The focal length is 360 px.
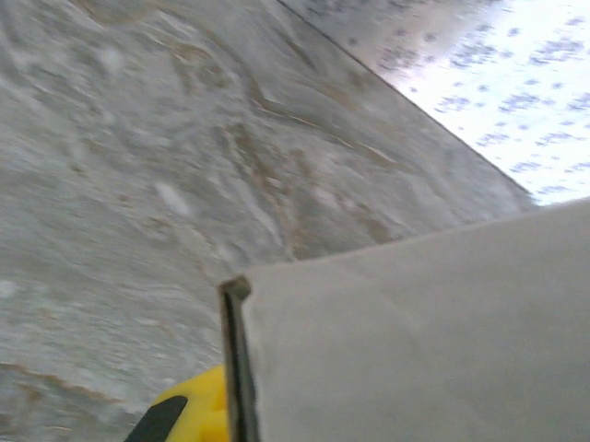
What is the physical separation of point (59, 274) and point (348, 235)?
254mm

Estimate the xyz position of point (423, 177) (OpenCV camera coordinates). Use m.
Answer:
(0.166, -0.060, 0.485)

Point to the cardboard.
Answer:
(415, 340)

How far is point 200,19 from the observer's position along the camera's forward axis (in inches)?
12.56

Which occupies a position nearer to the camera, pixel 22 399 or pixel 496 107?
pixel 22 399

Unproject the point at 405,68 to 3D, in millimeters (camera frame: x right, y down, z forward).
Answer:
(134, -194, 456)

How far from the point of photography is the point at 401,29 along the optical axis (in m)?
0.40

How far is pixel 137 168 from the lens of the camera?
0.26m

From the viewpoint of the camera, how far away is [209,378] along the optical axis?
7.3 cm

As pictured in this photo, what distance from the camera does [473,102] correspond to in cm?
49.9

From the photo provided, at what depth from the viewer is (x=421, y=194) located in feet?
1.56

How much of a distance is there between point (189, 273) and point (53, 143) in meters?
0.12

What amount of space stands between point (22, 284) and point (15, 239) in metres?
0.03

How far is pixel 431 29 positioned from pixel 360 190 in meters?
0.20

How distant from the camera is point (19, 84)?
0.741 ft

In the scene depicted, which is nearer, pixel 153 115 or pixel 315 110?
pixel 153 115

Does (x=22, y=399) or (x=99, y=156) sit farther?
(x=99, y=156)

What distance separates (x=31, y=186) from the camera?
0.22 metres
